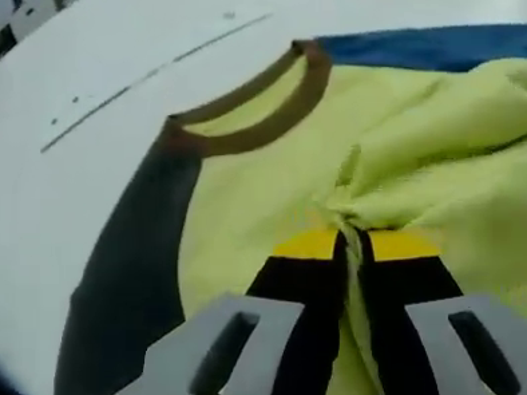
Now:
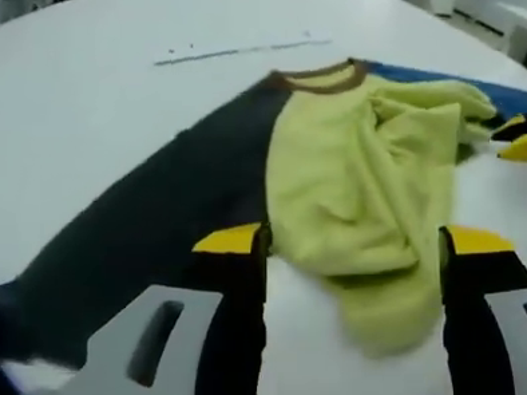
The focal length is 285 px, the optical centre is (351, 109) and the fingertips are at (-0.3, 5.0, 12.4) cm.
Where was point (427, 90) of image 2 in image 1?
[451, 97]
